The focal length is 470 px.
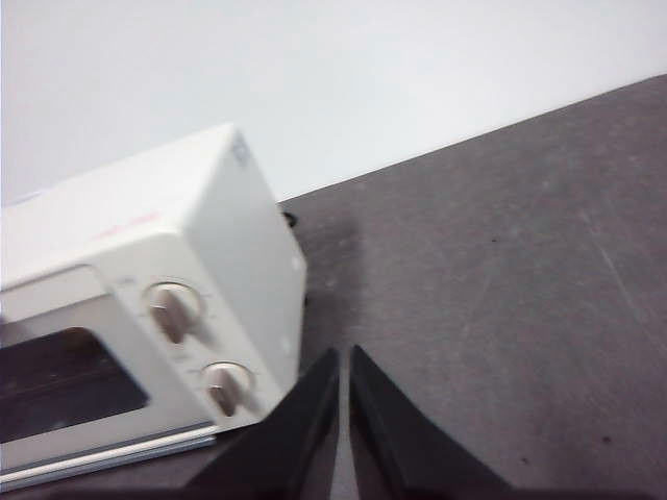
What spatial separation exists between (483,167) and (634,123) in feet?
0.63

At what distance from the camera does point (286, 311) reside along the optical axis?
0.41 meters

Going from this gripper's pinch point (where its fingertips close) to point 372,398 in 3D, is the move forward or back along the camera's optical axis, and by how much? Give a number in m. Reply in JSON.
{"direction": "back", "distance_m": 0.034}

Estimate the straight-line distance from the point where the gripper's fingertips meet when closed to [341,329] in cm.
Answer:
34.8

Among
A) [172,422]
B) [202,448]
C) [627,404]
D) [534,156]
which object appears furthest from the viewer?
[534,156]

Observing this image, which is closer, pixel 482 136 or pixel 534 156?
pixel 534 156

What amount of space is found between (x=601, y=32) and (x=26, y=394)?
779 mm

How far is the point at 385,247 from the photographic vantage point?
563mm

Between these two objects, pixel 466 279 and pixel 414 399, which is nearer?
pixel 414 399

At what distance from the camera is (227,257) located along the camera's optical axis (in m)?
0.33

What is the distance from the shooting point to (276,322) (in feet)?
1.25

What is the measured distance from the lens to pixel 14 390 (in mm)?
349

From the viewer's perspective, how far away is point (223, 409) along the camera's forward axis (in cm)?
32.9

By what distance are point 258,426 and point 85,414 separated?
35.1 centimetres

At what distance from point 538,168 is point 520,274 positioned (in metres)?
0.21

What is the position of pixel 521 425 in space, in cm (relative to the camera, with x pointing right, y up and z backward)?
(12.3, -12.2, -32.4)

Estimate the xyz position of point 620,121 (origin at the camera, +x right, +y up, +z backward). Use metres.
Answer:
(0.369, 0.169, -0.625)

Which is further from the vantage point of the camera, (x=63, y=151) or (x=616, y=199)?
(x=63, y=151)

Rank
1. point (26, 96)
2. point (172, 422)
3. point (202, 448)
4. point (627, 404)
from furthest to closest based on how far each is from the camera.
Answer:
point (26, 96)
point (202, 448)
point (172, 422)
point (627, 404)

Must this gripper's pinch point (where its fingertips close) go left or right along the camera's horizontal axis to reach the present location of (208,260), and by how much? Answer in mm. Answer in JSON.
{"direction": "left", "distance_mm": 84}

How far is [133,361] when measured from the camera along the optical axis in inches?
13.17

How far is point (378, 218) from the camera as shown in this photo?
0.63m

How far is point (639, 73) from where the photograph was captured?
68.2cm

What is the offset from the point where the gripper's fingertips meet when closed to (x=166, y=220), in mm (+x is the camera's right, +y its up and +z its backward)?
(-107, 47, -161)

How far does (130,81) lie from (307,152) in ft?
0.89

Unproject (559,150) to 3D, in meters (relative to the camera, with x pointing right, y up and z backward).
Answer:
(0.284, 0.128, -0.616)

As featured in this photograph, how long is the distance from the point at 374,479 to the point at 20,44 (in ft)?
2.57
